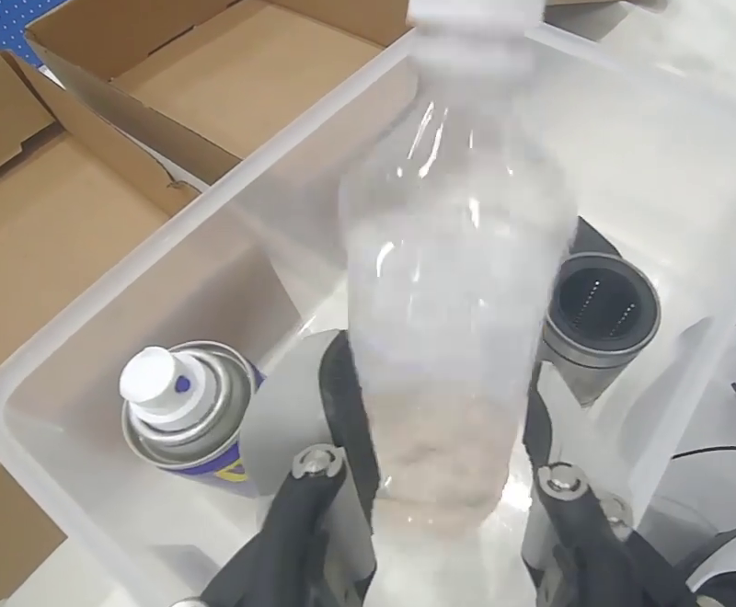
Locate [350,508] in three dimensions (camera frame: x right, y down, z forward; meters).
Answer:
(-0.004, 0.044, 0.092)

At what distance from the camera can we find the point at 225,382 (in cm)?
13.9

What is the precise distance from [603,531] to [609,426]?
0.531 ft

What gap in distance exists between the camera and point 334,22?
1.455 feet

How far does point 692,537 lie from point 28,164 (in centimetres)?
109.1

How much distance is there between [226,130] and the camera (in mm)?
385

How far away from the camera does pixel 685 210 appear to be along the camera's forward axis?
0.823 feet

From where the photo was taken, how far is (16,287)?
1.066 feet

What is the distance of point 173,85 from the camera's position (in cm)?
43.0

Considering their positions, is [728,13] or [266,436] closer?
[266,436]

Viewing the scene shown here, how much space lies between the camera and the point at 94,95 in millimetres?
349

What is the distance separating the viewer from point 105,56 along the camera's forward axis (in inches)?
17.10

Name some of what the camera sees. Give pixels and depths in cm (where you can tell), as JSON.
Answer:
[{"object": "metal sleeve", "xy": [603, 315], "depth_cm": 18.1}, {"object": "clear bottle", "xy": [452, 232]}, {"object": "spray can", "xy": [178, 406], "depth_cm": 13.2}, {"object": "clear bin", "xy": [183, 222]}]

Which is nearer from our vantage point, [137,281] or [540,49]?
[137,281]

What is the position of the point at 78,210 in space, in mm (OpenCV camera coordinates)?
(-209, -67, 358)

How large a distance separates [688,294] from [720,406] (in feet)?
2.864

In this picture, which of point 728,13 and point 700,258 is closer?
point 700,258

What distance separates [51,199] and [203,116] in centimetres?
13.0
